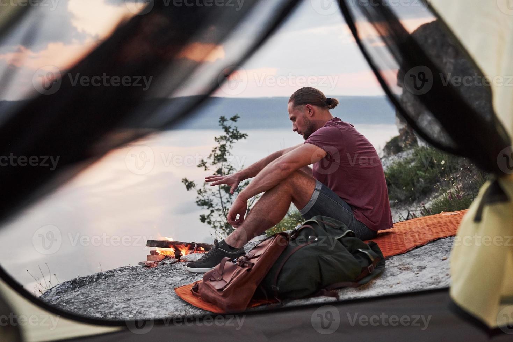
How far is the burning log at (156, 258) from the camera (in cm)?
367.8
